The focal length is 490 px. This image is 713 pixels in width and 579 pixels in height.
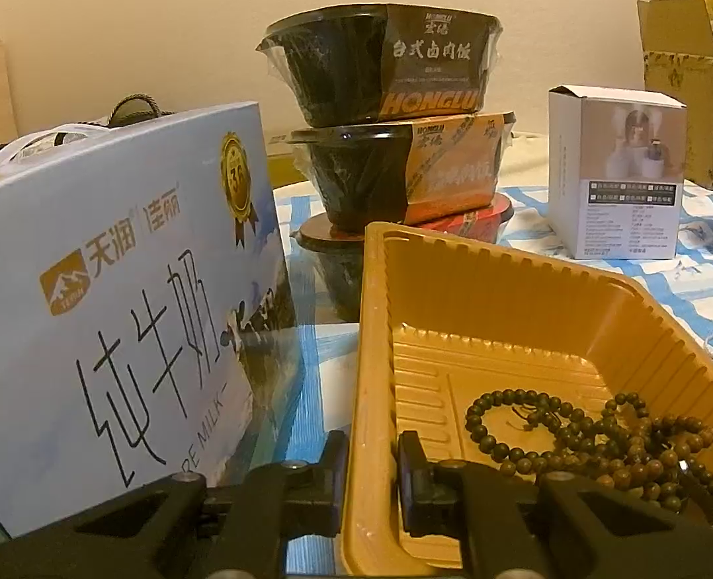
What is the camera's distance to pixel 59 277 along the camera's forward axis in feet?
0.349

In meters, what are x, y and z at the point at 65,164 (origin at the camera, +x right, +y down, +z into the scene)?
(-0.076, -0.034, 0.110)

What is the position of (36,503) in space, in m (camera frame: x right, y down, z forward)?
(-0.072, 0.046, 0.085)

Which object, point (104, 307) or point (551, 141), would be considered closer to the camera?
point (104, 307)

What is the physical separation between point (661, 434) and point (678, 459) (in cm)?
2.5

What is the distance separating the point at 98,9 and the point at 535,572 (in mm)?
1438

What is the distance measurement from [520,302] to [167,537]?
0.325m

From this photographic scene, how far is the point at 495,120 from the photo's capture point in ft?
1.314

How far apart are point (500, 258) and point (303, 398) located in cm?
17.4

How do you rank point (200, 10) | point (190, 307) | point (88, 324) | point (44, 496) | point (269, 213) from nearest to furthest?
point (44, 496) < point (88, 324) < point (190, 307) < point (269, 213) < point (200, 10)

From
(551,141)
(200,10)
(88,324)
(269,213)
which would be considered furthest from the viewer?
(200,10)

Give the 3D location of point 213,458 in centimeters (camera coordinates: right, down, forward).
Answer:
(-5.9, 6.8, 18.7)

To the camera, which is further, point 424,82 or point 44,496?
point 424,82

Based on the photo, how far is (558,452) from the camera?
0.241 metres

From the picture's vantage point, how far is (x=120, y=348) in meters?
0.132

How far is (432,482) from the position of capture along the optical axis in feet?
0.329

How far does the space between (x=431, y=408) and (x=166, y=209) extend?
0.180m

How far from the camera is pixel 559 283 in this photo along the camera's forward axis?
1.138 ft

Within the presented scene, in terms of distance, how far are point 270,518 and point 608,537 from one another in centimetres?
5.4

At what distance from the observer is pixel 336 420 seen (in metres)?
0.324

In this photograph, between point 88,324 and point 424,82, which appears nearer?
point 88,324

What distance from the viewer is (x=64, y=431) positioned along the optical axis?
101 mm

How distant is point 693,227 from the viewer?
0.598 m
